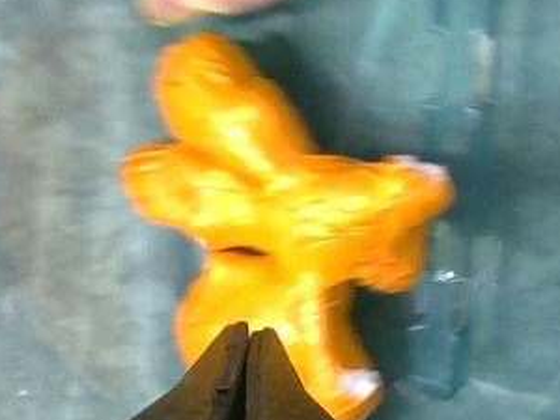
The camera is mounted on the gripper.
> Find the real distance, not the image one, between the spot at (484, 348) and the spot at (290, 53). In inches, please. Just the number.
3.5
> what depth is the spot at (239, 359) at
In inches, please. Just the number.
4.8
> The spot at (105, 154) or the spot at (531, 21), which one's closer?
spot at (531, 21)
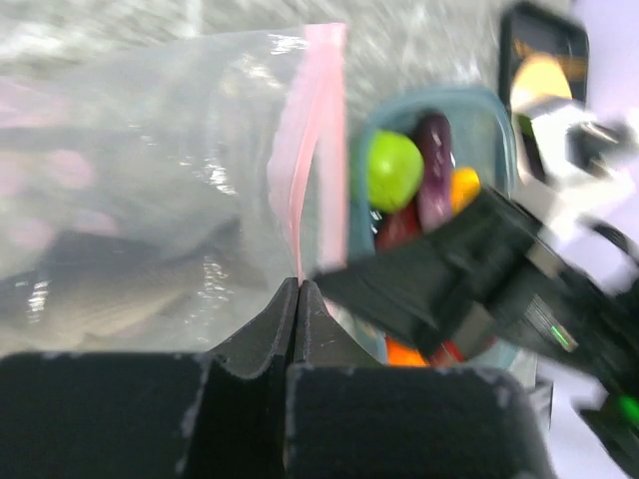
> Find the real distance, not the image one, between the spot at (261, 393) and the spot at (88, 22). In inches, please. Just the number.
13.3
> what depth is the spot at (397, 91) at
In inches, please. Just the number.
18.1
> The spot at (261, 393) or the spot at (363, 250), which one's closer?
spot at (261, 393)
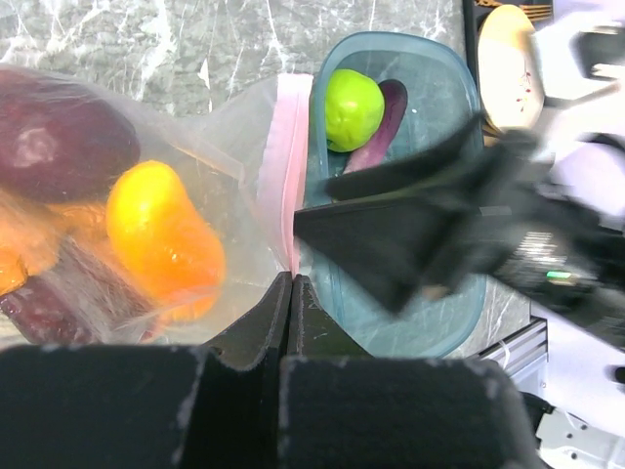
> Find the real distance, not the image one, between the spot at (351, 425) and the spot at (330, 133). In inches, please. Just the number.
14.4
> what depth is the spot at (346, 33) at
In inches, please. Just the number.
17.5
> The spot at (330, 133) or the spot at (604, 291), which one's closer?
spot at (604, 291)
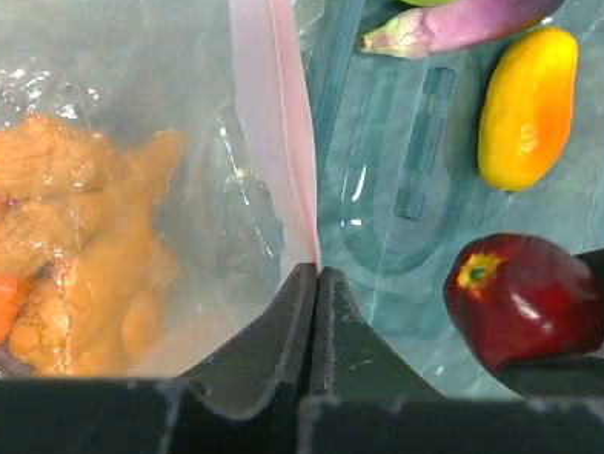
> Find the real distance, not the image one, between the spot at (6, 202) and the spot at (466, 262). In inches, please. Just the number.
8.0
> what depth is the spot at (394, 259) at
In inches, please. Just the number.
16.3
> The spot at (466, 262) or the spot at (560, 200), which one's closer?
spot at (466, 262)
